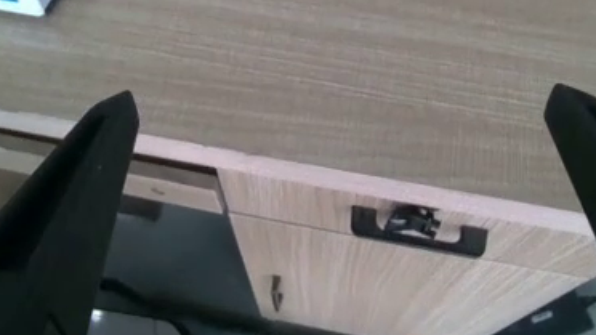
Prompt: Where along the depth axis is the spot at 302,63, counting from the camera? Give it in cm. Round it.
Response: Maybe 38 cm.

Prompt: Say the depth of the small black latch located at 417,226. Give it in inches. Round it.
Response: Estimated at 16 in.

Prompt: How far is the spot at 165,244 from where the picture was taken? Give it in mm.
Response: Roughly 997 mm from the viewpoint.

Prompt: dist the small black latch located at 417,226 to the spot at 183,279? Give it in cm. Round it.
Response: Roughly 66 cm.

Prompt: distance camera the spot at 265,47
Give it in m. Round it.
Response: It's 0.39 m away.

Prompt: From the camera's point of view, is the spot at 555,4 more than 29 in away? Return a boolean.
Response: false

